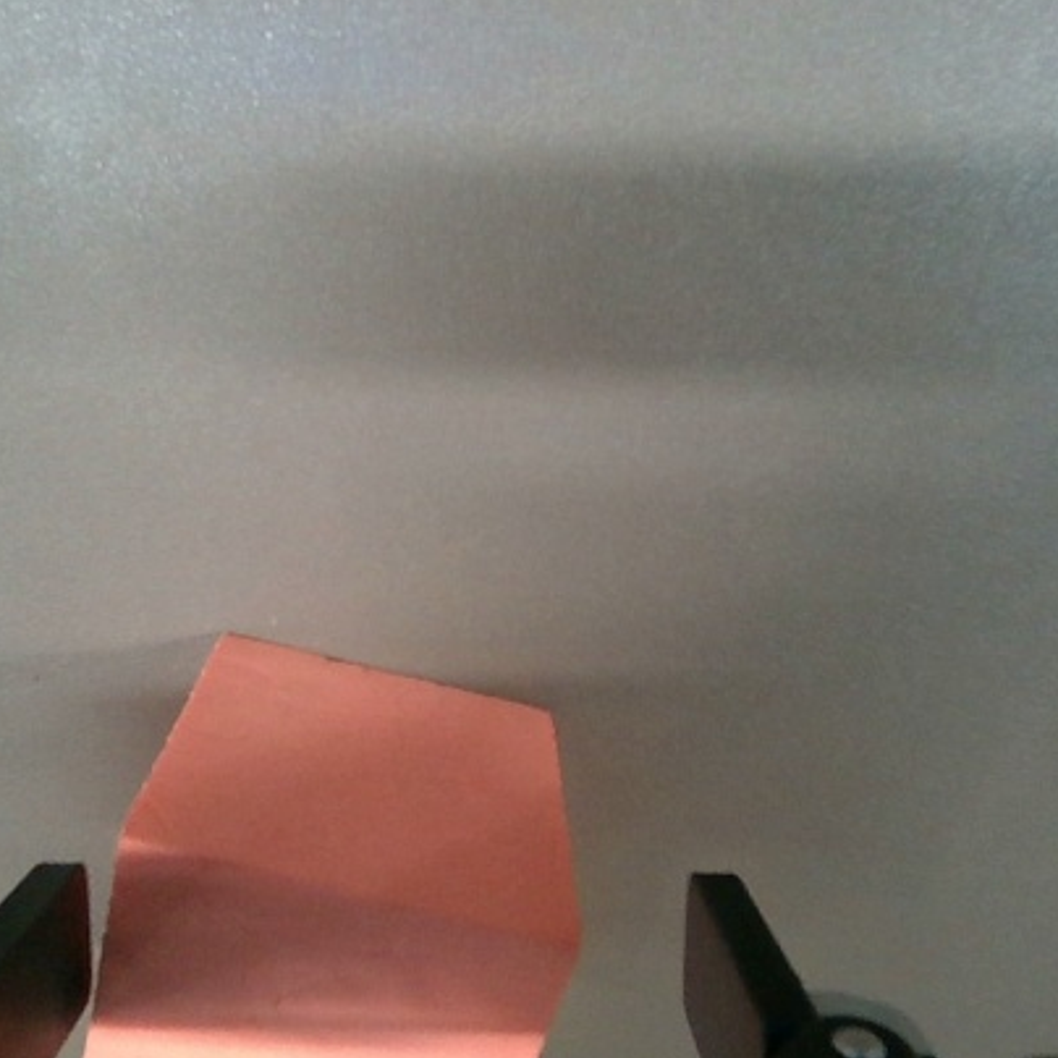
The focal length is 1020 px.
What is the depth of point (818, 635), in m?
0.182
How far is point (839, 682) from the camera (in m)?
0.185
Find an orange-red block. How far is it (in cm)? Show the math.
Pixel: (344, 946)
Edges: (115, 887), (573, 964)
Size in the image = √((573 − 115)² + (964 − 887)²) = 464 px
Actual size ≈ 5.9 cm
Depth = focal length × actual size / size in the image = 1020 × 5.9 / 464 = 13.0 cm
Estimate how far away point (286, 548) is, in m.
0.176
